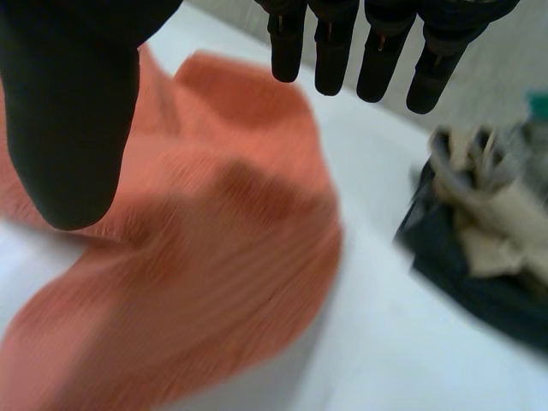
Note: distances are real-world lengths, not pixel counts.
The distance separating the point at (x=452, y=372) and the point at (x=155, y=303) is roughly 210 millimetres.
Looking through the camera, the point at (x=494, y=347) is about 272 millimetres away.
In terms of distance to the camera, between the point at (x=155, y=303) and the point at (x=452, y=372) the larger belongs to the point at (x=452, y=372).
The estimated distance from the point at (x=494, y=347) to the point at (x=467, y=212) is 111 millimetres.
Comparing the point at (x=461, y=383) with the point at (x=533, y=342), the nearer to the camera is the point at (x=461, y=383).
From the lens, the point at (x=467, y=212) is about 285 millimetres away.
The point at (x=247, y=135) lies at roughly 372 millimetres from the camera.
